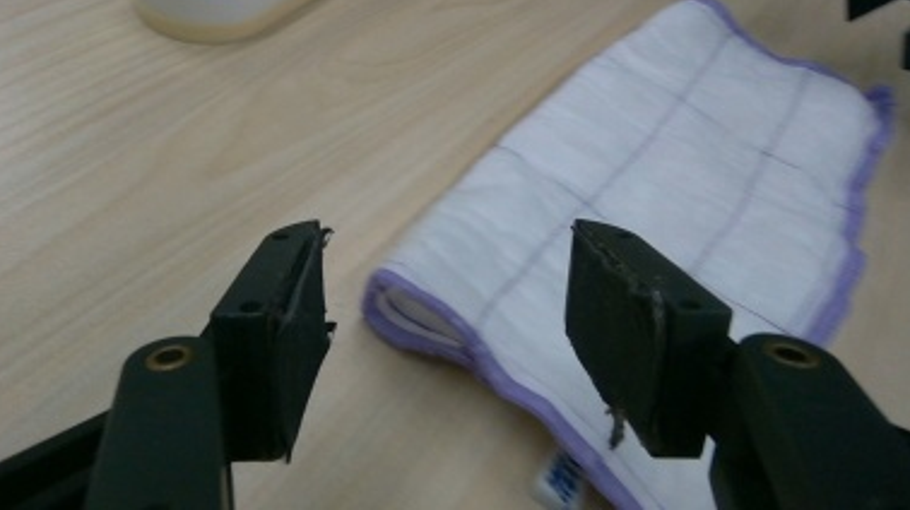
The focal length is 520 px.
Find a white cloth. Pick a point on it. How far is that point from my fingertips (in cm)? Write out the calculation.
Where the fingertips would meet: at (454, 250), depth ≈ 11.2 cm
White cloth: at (701, 143), depth ≈ 24.7 cm
Ahead = object depth − fingertip depth = 24.7 − 11.2 = 13.5 cm
Right of the fingertips ≈ 13.1 cm
Down from the fingertips ≈ -4.3 cm
Straight-line distance = √(ahead² + right² + down²) = √(13.5² + 13.1² + (-4.3)²) = 19.3 cm
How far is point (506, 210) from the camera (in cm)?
19.9
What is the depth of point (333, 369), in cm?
15.3
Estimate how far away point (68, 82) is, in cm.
20.3
